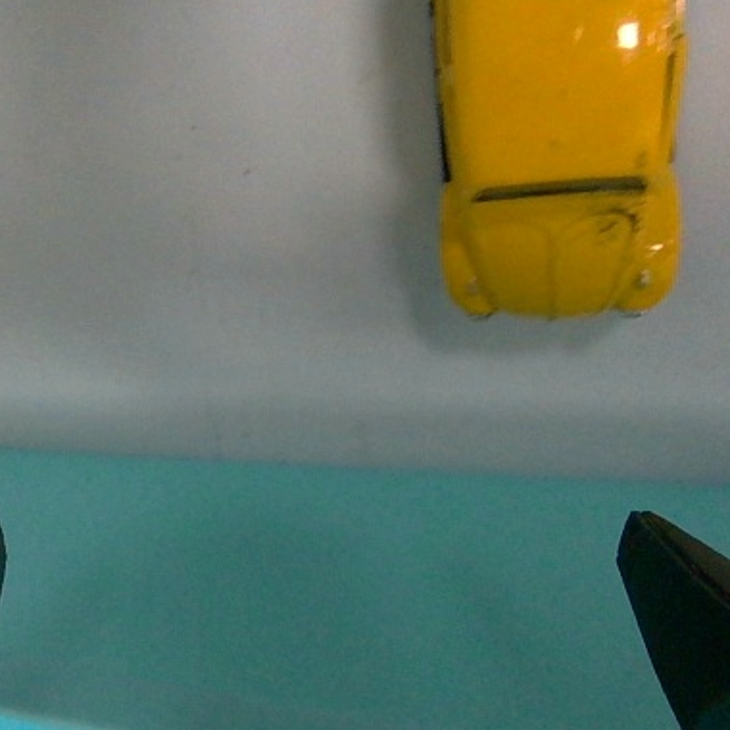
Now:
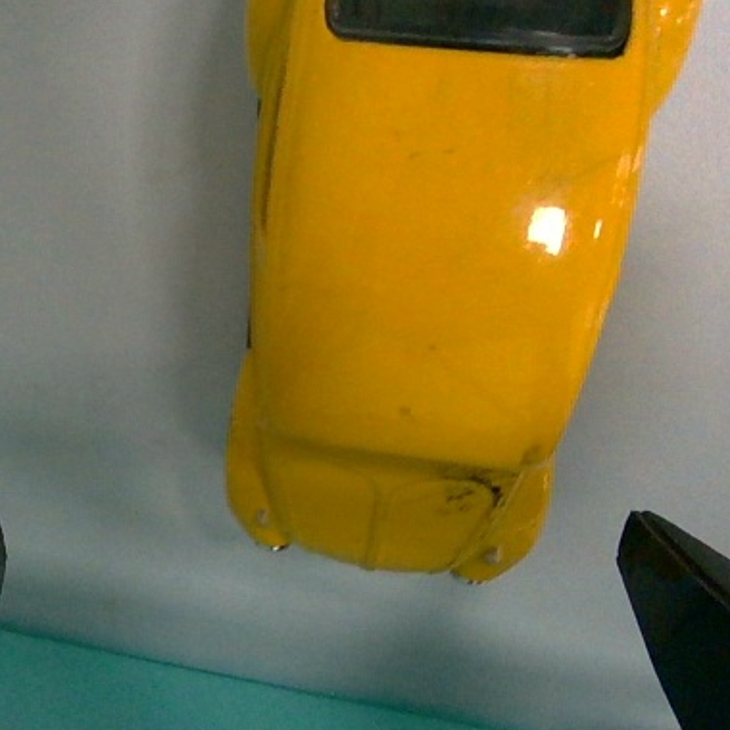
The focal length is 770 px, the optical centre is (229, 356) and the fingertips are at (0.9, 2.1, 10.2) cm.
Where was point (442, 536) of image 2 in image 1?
[602, 265]
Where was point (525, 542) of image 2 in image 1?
[667, 270]
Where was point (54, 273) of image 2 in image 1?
[302, 163]
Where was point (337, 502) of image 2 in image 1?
[523, 253]
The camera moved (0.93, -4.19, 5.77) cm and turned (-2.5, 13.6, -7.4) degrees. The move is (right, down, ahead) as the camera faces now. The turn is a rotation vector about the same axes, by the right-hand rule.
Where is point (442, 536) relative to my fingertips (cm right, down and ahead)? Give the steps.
Same point in image 1: (602, 265)
Lens distortion: small
Corrected for the turn = (602, 265) rotated by (2.5, -13.6, 7.4) degrees = (407, 273)
Shift in y = 273 - 536 = -263 px
Pixels from centre = 273 - 356 = -83 px
Depth = (focal length · move down - pixels from centre · move ahead) / shift = (770 · (-4.19) - (-83) · 5.77) / (-263) = (-3226.3 - (-478.91)) / (-263) = -2747.39 / (-263) = 10.4 cm
Right of the camera = (x - centre x) · depth / focal length = (442 - 229) · 10.4 / 770 = 2.9 cm
Down from the camera = (y - centre y) · depth / focal length = (536 - 356) · 10.4 / 770 = 2.4 cm
Offset = (right, down, depth) - fingertips = (2.9, 2.4, 10.4) - (0.9, 2.1, 10.2) = (2.0, 0.3, 0.2) cm
Between the fingers? maybe
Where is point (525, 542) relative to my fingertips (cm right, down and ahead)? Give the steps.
Same point in image 1: (667, 270)
Lens distortion: small
Corrected for the turn = (667, 270) rotated by (2.5, -13.6, 7.4) degrees = (460, 287)
Shift in y = 287 - 542 = -255 px
Pixels from centre = 287 - 356 = -69 px
Depth = (focal length · move down - pixels from centre · move ahead) / shift = (770 · (-4.19) - (-69) · 5.77) / (-255) = (-3226.3 - (-398.13)) / (-255) = -2828.17 / (-255) = 11.1 cm
Right of the camera = (x - centre x) · depth / focal length = (525 - 229) · 11.1 / 770 = 4.3 cm
Down from the camera = (y - centre y) · depth / focal length = (542 - 356) · 11.1 / 770 = 2.7 cm
Offset = (right, down, depth) - fingertips = (4.3, 2.7, 11.1) - (0.9, 2.1, 10.2) = (3.4, 0.6, 0.9) cm
Between the fingers? maybe
